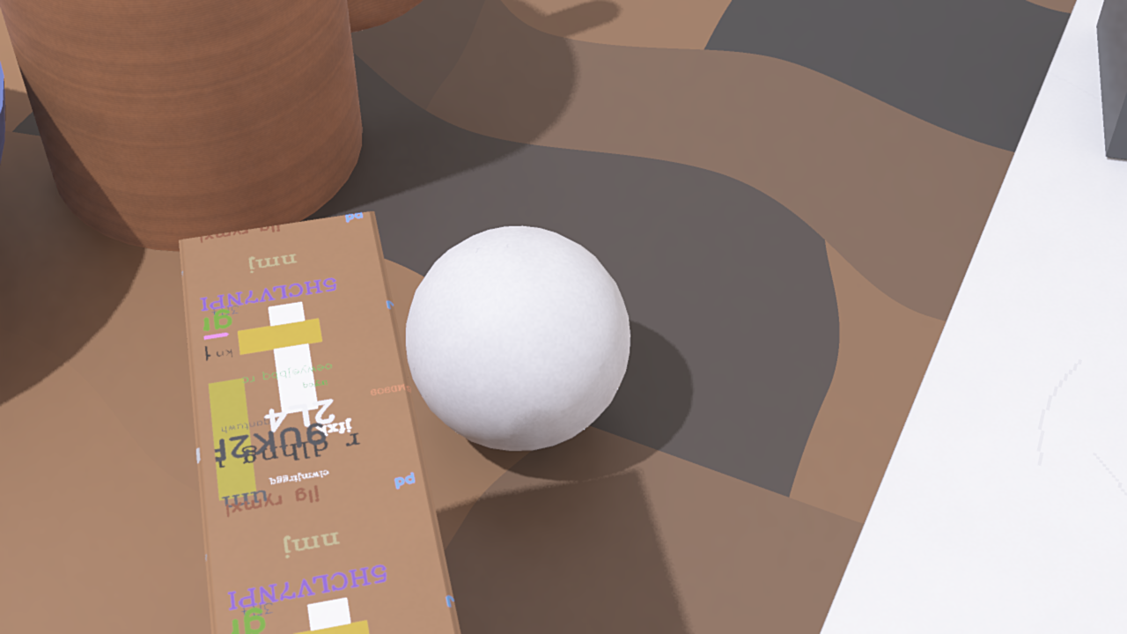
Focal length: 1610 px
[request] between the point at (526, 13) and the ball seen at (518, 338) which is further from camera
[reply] The point at (526, 13)
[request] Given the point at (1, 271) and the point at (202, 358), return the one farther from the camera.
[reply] The point at (1, 271)
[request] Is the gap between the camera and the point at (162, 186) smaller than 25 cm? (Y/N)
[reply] N
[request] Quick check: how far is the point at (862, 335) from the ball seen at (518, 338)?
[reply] Approximately 8.7 cm
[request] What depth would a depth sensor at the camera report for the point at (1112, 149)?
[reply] Approximately 37.3 cm
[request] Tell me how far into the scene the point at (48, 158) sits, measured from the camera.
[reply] Approximately 35.8 cm
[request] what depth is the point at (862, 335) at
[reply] Approximately 33.8 cm
